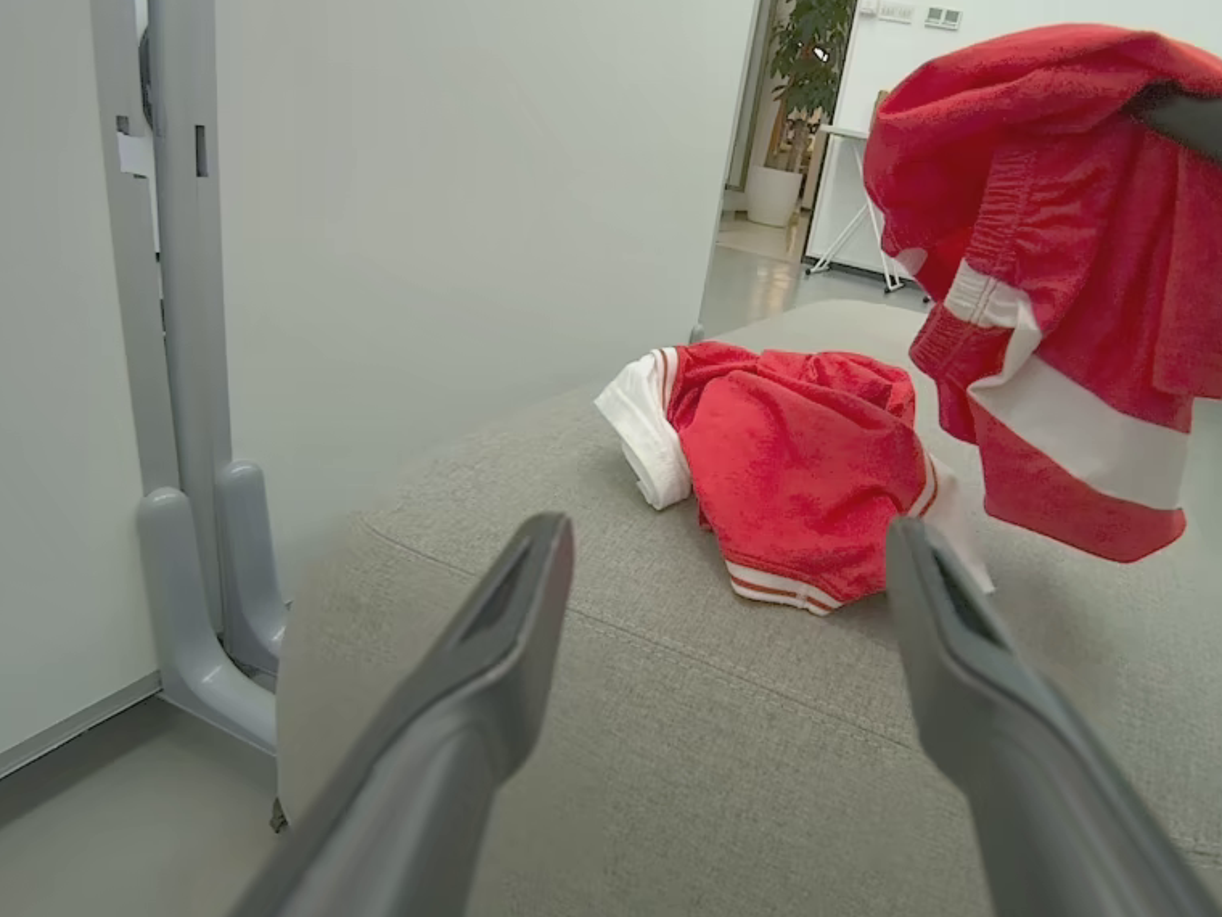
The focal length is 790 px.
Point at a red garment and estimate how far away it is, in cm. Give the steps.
Position in the image: (1066, 227)
Endpoints: (1058, 539), (1063, 25)
Size in pixels = √((1063 − 1058)² + (539 − 25)²) = 514 px
True size ≈ 20.3 cm
Distance from the camera = focal length × true size ÷ size in pixels = 790 × 20.3 ÷ 514 = 31.2 cm
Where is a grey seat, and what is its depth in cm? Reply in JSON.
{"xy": [730, 911], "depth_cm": 35.2}
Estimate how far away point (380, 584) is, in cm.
41.3
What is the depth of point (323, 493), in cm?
75.4
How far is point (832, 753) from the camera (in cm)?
34.0
